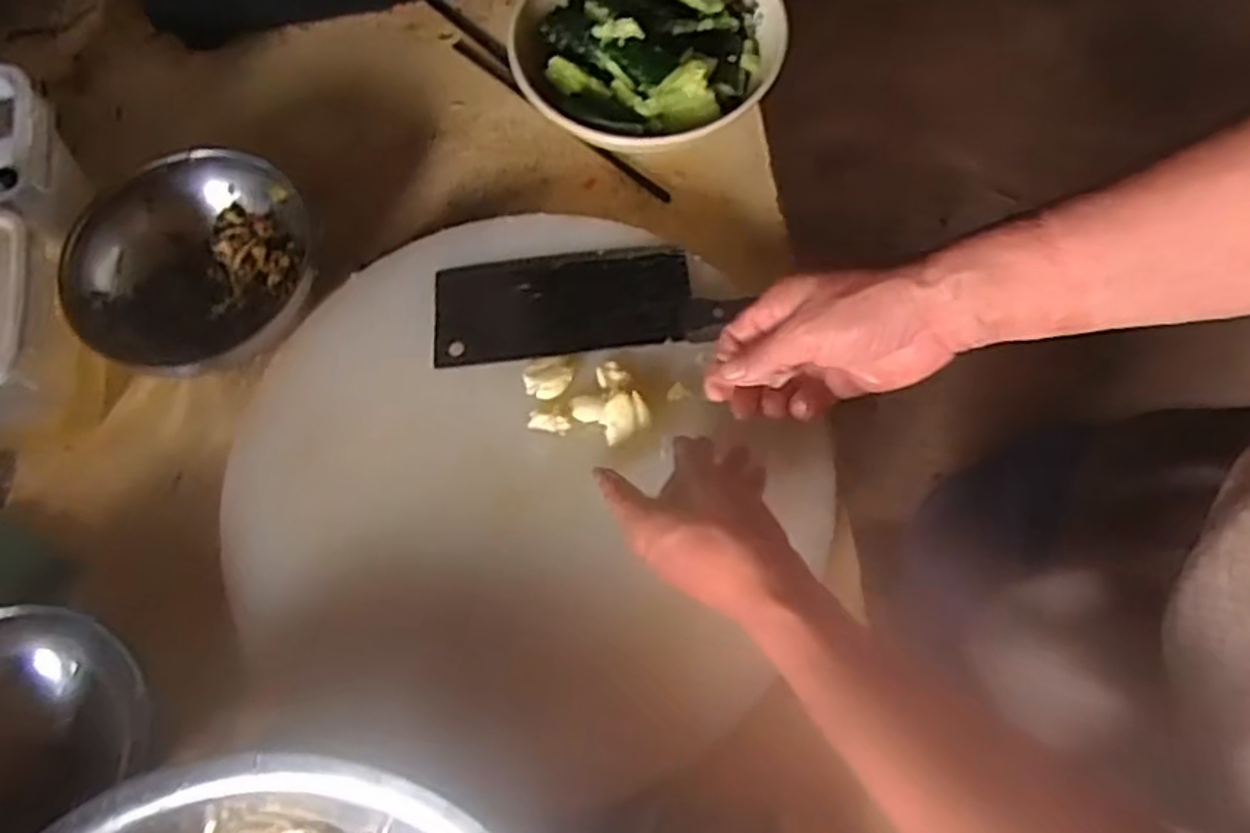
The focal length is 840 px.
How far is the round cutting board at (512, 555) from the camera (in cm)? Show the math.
Edge pixels: (219, 513), (836, 513)
Real size ≈ 38.9 cm
Size in the image = 836 - 219 = 617 px
Distance = focal length × real size / size in the image = 840 × 38.9 / 617 = 53.0 cm
